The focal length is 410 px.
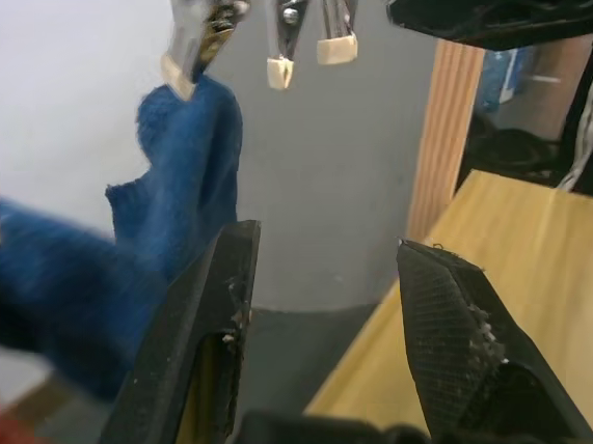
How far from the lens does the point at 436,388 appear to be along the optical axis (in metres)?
0.073

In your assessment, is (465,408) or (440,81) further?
(440,81)

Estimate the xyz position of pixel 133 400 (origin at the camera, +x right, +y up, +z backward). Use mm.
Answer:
(-22, -24, -55)

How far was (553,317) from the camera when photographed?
0.995 feet

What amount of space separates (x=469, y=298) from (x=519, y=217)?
1.300ft

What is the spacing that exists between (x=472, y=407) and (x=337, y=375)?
0.241 m

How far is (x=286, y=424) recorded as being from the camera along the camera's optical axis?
1.78 inches

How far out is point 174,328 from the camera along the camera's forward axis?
64 millimetres

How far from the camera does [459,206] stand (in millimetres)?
451

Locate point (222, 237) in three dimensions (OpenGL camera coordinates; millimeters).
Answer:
(-15, -3, -83)

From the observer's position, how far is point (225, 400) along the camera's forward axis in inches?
2.58

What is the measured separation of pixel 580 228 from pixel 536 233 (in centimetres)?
3.9

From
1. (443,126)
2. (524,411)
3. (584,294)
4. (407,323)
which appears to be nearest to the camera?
(524,411)

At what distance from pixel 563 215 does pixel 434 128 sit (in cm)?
15.6

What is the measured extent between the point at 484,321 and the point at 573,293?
1.040 feet

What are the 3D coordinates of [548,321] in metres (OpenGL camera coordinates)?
(0.189, -0.074, -0.302)

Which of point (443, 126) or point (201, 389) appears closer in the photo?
point (201, 389)

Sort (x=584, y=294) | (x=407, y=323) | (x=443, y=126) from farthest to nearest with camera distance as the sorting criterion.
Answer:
(x=443, y=126) > (x=584, y=294) > (x=407, y=323)

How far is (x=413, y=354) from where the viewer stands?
84mm

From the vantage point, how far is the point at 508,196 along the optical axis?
0.453m

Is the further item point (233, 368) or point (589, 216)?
point (589, 216)

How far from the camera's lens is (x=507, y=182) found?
18.95 inches

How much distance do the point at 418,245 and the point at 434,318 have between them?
2.5cm
